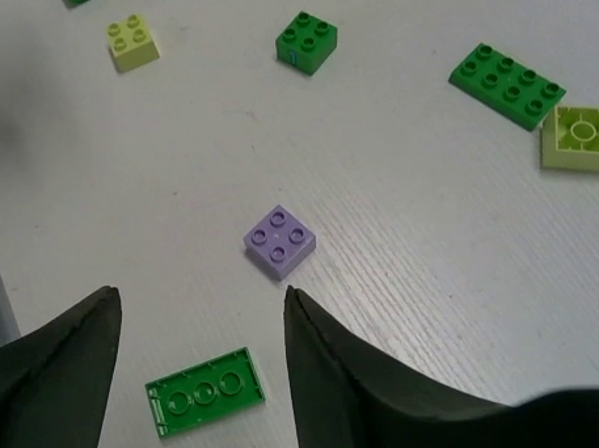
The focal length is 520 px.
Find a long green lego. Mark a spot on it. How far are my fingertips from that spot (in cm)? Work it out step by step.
Where the fingertips would meet: pixel (201, 300), depth ~ 14.9 cm
Long green lego: pixel (201, 393), depth ~ 29.8 cm
Forward = object depth - fingertip depth = 29.8 - 14.9 = 14.9 cm
Right of the fingertips ~ -0.7 cm
Down from the fingertips ~ 7.1 cm
Straight-line distance = sqrt(forward**2 + right**2 + down**2) = sqrt(14.9**2 + (-0.7)**2 + 7.1**2) = 16.5 cm
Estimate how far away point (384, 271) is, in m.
0.311
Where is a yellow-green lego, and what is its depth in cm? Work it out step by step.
Pixel: (582, 138)
Opposite edges: (590, 169), (594, 109)
Apparent size = sqrt((594 - 590)**2 + (169 - 109)**2) = 60 px
Actual size ~ 3.6 cm
Distance = focal length * actual size / apparent size = 520 * 3.6 / 60 = 31.2 cm
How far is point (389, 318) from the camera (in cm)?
30.0
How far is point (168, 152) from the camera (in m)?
0.367
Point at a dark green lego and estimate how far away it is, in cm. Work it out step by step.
Pixel: (306, 42)
Opposite edges: (294, 65), (318, 20)
Apparent size = sqrt((318 - 294)**2 + (65 - 20)**2) = 51 px
Actual size ~ 3.4 cm
Distance = focal length * actual size / apparent size = 520 * 3.4 / 51 = 34.7 cm
